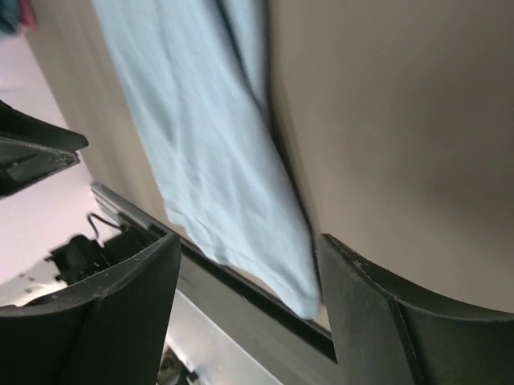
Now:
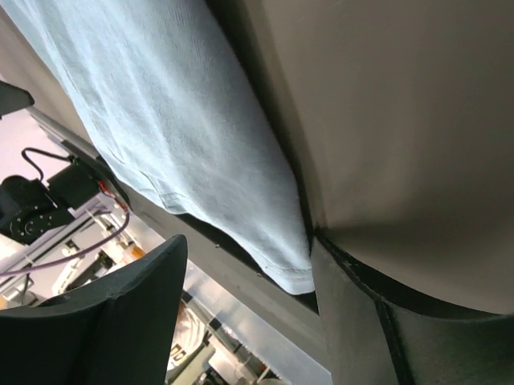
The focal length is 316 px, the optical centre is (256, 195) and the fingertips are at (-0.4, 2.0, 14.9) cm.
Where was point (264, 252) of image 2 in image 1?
[287, 283]
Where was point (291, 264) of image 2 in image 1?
[304, 291]
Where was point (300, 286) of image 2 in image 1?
[309, 311]
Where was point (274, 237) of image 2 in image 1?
[295, 270]
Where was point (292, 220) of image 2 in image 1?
[306, 257]
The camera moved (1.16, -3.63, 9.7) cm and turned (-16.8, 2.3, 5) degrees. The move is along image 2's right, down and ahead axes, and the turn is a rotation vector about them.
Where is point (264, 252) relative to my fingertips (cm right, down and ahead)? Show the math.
Same point in image 1: (287, 283)
Lens distortion: small
Without the rotation = (287, 283) rotated by (16.8, -2.3, -5) degrees = (277, 186)
Disparity in y = 186 - 252 = -66 px
Pixels from centre = 186 - 195 = -9 px
Depth = (focal length × move down - pixels from centre × move ahead) / disparity = (316 × (-3.63) - (-9) × 9.7) / (-66) = (-1147.08 - (-87.3)) / (-66) = -1059.78 / (-66) = 16.1 cm
Right of the camera = (x - centre x) × depth / focal length = (264 - 256) × 16.1 / 316 = 0.4 cm
Down from the camera = (y - centre y) × depth / focal length = (252 - 195) × 16.1 / 316 = 2.9 cm
Offset = (right, down, depth) - fingertips = (0.4, 2.9, 16.1) - (-0.4, 2.0, 14.9) = (0.8, 0.9, 1.2) cm
Between the fingers? maybe
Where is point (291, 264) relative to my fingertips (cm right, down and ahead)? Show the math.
Same point in image 1: (304, 291)
Lens distortion: small
Without the rotation = (304, 291) rotated by (16.8, -2.3, -5) degrees = (293, 192)
Disparity in y = 192 - 264 = -72 px
Pixels from centre = 192 - 195 = -3 px
Depth = (focal length × move down - pixels from centre × move ahead) / disparity = (316 × (-3.63) - (-3) × 9.7) / (-72) = (-1147.08 - (-29.1)) / (-72) = -1117.98 / (-72) = 15.5 cm
Right of the camera = (x - centre x) × depth / focal length = (291 - 256) × 15.5 / 316 = 1.7 cm
Down from the camera = (y - centre y) × depth / focal length = (264 - 195) × 15.5 / 316 = 3.4 cm
Offset = (right, down, depth) - fingertips = (1.7, 3.4, 15.5) - (-0.4, 2.0, 14.9) = (2.1, 1.4, 0.6) cm
Between the fingers? maybe
